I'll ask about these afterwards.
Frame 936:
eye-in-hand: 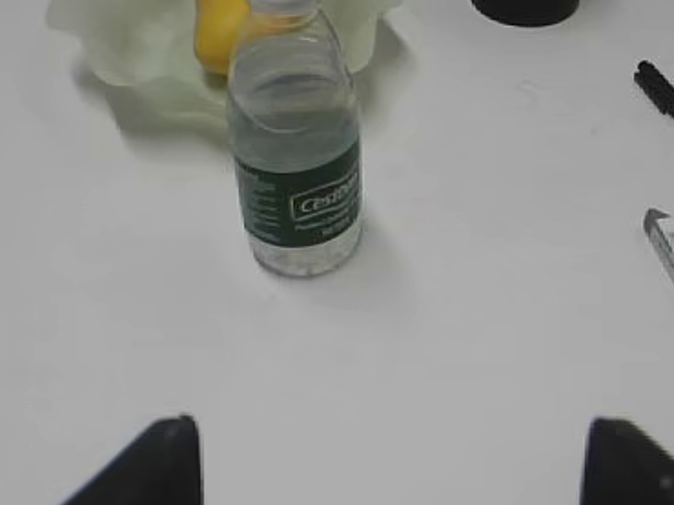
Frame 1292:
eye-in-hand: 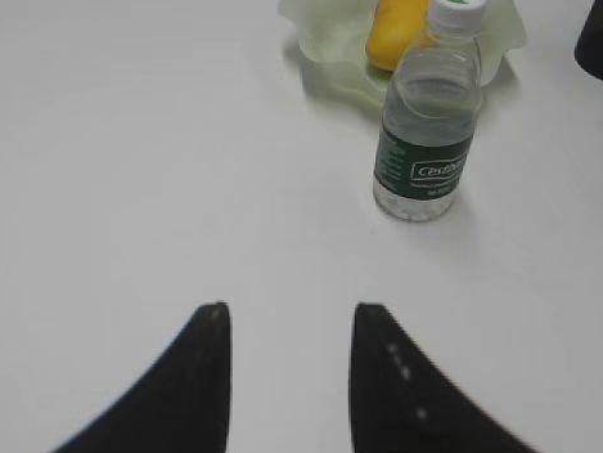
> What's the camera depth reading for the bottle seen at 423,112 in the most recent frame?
0.391 m
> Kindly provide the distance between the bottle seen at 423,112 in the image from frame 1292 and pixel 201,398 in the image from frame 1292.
0.330 m
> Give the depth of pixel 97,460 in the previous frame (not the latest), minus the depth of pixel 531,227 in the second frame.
-0.069 m
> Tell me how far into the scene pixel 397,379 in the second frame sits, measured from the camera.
0.091 m
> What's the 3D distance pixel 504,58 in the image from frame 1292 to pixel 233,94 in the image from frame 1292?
0.260 m
